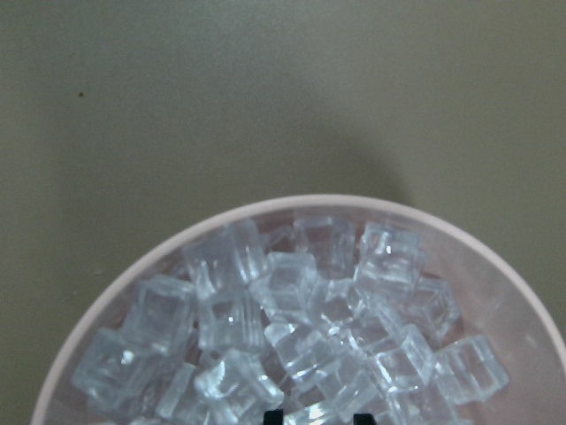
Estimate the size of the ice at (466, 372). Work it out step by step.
True span ≈ 2.8 cm
Opposite edges: (440, 387), (494, 357)
Span in the image = sqrt((494 - 440)^2 + (387 - 357)^2) = 62 px
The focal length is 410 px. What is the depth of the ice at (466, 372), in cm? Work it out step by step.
Depth = focal length * true span / span in the image = 410 * 2.8 / 62 = 18.5 cm
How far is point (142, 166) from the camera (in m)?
0.224
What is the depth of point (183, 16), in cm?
21.9
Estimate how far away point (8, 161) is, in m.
0.217
